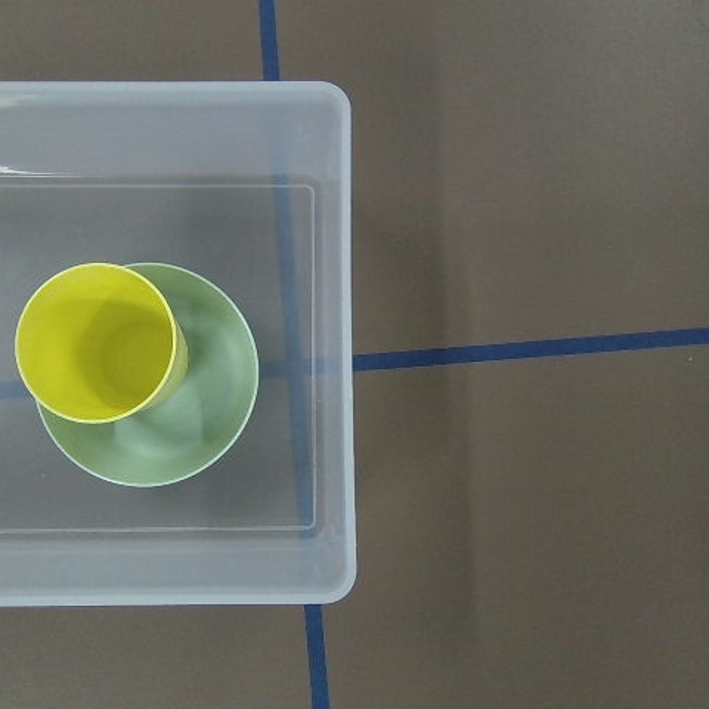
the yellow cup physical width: 9 centimeters
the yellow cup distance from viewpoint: 40 centimeters
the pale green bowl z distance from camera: 41 centimeters
